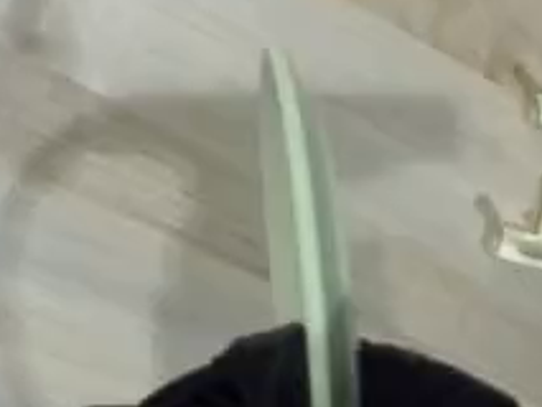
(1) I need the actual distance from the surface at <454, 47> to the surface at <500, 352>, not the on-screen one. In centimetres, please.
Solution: 15.6 cm.
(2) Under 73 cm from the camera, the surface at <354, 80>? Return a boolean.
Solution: True
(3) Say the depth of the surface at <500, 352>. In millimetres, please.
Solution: 472 mm.
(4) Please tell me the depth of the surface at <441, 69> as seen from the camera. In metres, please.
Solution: 0.456 m.
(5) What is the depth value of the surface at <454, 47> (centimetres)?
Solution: 45.6 cm.
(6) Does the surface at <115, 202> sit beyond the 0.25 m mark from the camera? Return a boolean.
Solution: True
